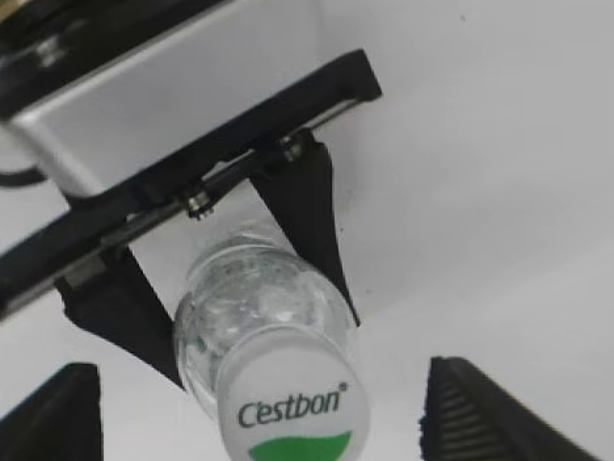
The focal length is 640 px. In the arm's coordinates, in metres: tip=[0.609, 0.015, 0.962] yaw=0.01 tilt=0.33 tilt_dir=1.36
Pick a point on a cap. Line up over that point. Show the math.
Cap: at (297, 414)
Spot straight below the gripper: (263, 393)
Error right in the image ≈ 0.006 m
Error up in the image ≈ -0.005 m
Image right, in the arm's axes = (cos(yaw), sin(yaw)) = (cos(0.01), sin(0.01)) = (1.000, 0.010)
Image up, in the arm's axes = (-sin(yaw), cos(yaw)) = (-0.010, 1.000)
Move = error right × image right + error up × image up = 0.006 × (1.000, 0.010) + (-0.005) × (-0.010, 1.000) = (0.006, -0.005) m
Goal = tip + move = (0.609, 0.015) + (0.006, -0.005) = (0.615, 0.010) m
Length of the move = √(0.006² + (-0.005)²) = 0.008 m
Lined up already (within 0.02 m)? 0.008 < 0.02, so yes
